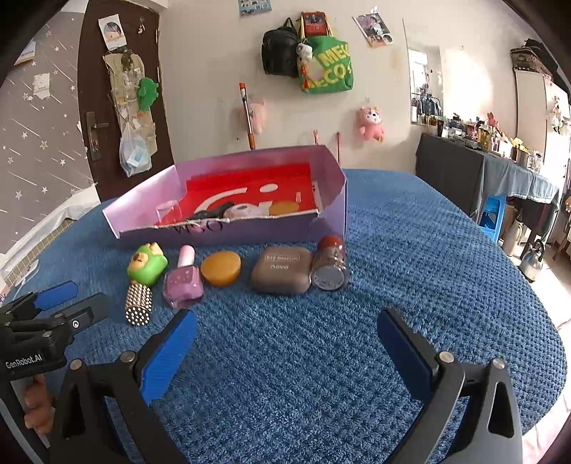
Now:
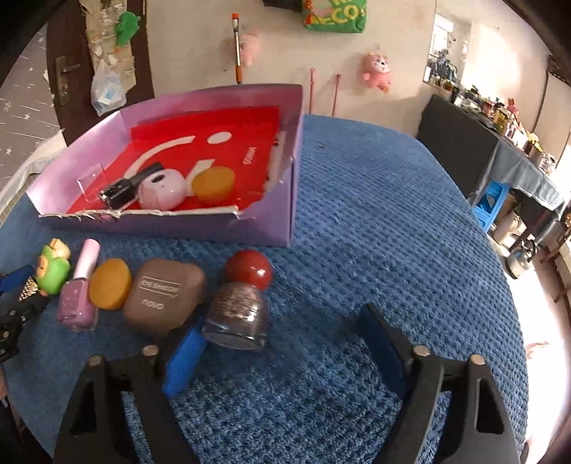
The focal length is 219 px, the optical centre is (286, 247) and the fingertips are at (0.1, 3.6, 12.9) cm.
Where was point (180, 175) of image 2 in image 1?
[255, 206]
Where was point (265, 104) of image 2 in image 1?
[297, 161]
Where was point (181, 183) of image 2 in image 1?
[260, 209]
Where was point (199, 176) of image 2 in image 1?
[272, 206]
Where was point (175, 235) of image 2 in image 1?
[265, 241]
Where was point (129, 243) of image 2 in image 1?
[223, 249]
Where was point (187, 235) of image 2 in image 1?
[274, 239]
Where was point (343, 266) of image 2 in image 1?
[379, 245]
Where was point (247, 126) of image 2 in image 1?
[287, 179]
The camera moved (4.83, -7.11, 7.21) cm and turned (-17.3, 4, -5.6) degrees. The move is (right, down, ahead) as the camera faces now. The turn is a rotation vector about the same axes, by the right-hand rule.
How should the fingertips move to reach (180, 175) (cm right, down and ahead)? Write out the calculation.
Match in image 1: (255, 206)
Lens distortion: too large to triangulate
Estimated depth: about 17.1 cm
Right of the camera: about -9.4 cm
Down from the camera: about -6.4 cm
Offset = (right, down, depth) - fingertips = (-9.4, -6.4, 17.1) - (0.1, 3.6, 12.9) = (-9.5, -10.0, 4.2) cm
Between the fingers? no
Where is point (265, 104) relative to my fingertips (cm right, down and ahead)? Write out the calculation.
Match in image 1: (297, 161)
Lens distortion: too large to triangulate
Estimated depth: about 25.1 cm
Right of the camera: about -2.8 cm
Down from the camera: about -19.5 cm
Offset = (right, down, depth) - fingertips = (-2.8, -19.5, 25.1) - (0.1, 3.6, 12.9) = (-2.9, -23.1, 12.2) cm
Between the fingers? no
